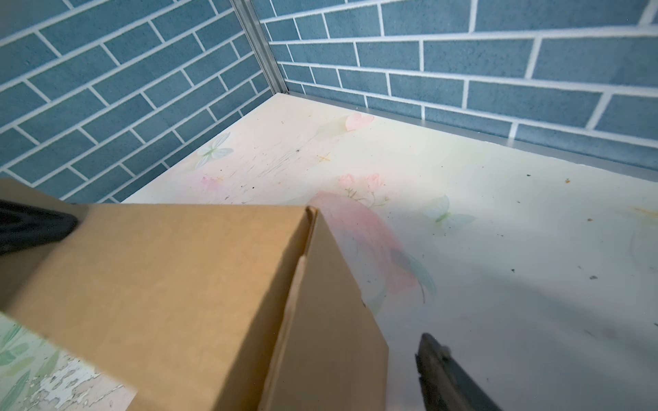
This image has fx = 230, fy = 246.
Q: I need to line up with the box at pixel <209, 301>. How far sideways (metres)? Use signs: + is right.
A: -0.033
